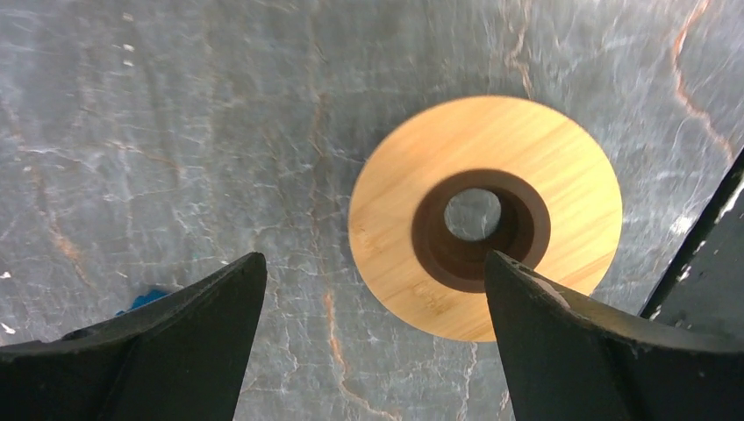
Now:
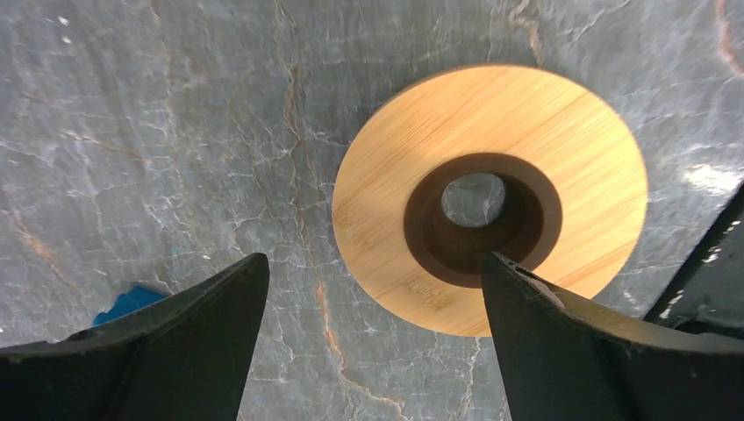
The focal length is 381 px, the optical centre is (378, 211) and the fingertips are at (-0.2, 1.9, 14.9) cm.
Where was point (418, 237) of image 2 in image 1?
[424, 243]
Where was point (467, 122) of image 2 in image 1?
[469, 142]
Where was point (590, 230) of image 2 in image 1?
[574, 241]
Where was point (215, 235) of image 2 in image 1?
[235, 241]
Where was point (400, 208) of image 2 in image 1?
[409, 216]
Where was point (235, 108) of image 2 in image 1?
[267, 126]
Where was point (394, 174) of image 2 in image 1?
[405, 186]
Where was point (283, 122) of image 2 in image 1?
[308, 140]
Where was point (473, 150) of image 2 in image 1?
[474, 166]
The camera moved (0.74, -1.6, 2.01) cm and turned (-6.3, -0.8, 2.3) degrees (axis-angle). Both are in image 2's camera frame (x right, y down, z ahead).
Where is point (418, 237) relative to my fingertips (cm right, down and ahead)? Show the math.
Match in image 1: (424, 243)
Lens distortion: small
Corrected for the turn = (424, 243) rotated by (6.3, 0.8, -2.3) degrees = (430, 199)
Parallax in y = 199 − 237 = -38 px
Pixels from centre = 199 − 211 = -12 px
Depth = (focal length × move down − pixels from centre × move ahead) ÷ parallax = (381 × (-1.6) − (-12) × 2.01) ÷ (-38) = (-609.6 − (-24.12)) ÷ (-38) = -585.48 ÷ (-38) = 15.4 cm
Right of the camera = (x − centre x) × depth ÷ focal length = (418 − 378) × 15.4 ÷ 381 = 1.6 cm
Down from the camera = (y − centre y) × depth ÷ focal length = (237 − 211) × 15.4 ÷ 381 = 1.1 cm
From the fingertips = (right, down, depth) − fingertips = (1.6, 1.1, 15.4) − (-0.2, 1.9, 14.9) = (1.8, -0.8, 0.5) cm
Is that point where the fingertips would close? maybe
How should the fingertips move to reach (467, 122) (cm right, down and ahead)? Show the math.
Match in image 1: (469, 142)
Lens distortion: small
Corrected for the turn = (469, 142) rotated by (6.3, 0.8, -2.3) degrees = (473, 93)
Parallax in y = 93 − 122 = -29 px
Pixels from centre = 93 − 211 = -118 px
Depth = (focal length × move down − pixels from centre × move ahead) ÷ parallax = (381 × (-1.6) − (-118) × 2.01) ÷ (-29) = (-609.6 − (-237.18)) ÷ (-29) = -372.42 ÷ (-29) = 12.8 cm
Right of the camera = (x − centre x) × depth ÷ focal length = (467 − 378) × 12.8 ÷ 381 = 3.0 cm
Down from the camera = (y − centre y) × depth ÷ focal length = (122 − 211) × 12.8 ÷ 381 = -3.0 cm
From the fingertips = (right, down, depth) − fingertips = (3.0, -3.0, 12.8) − (-0.2, 1.9, 14.9) = (3.2, -4.9, -2.1) cm
Is that point where the fingertips would close? no
